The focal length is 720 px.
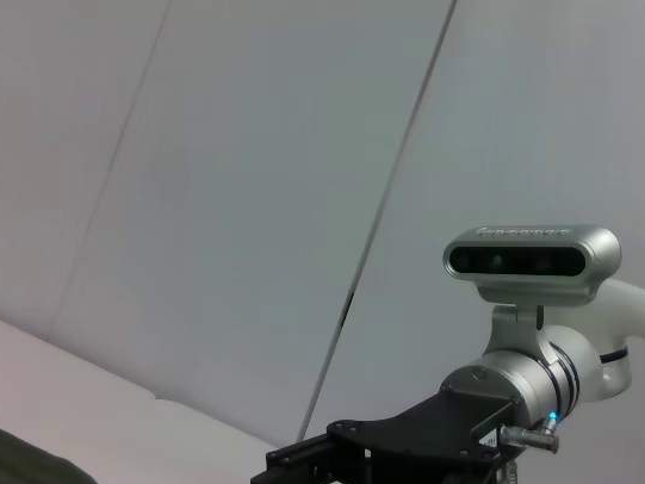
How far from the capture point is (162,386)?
93.1 cm

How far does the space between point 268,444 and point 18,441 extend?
1.152 feet

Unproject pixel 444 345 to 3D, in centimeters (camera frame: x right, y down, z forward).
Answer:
(13.9, 11.8, 83.4)

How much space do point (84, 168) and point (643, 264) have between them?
0.722m

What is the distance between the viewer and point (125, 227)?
3.224ft

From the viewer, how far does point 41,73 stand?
1052 mm

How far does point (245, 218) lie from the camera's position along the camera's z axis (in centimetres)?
93.1

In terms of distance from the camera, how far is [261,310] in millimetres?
908

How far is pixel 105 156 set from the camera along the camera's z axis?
1.006 metres

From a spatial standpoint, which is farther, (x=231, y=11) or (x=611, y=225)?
(x=231, y=11)

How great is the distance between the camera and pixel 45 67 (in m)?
1.051

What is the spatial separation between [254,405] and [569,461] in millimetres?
363

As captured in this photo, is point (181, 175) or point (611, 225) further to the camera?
point (181, 175)

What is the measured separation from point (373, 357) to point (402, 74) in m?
0.345

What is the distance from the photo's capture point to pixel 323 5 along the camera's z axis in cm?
93.3

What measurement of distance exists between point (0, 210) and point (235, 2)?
44.4 cm

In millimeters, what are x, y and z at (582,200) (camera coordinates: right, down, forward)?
(287, -46, 808)

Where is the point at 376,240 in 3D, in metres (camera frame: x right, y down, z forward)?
(0.065, -0.002, 0.874)

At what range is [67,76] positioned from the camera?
1.039 metres

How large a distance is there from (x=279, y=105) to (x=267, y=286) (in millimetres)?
235

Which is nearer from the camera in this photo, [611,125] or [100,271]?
[611,125]
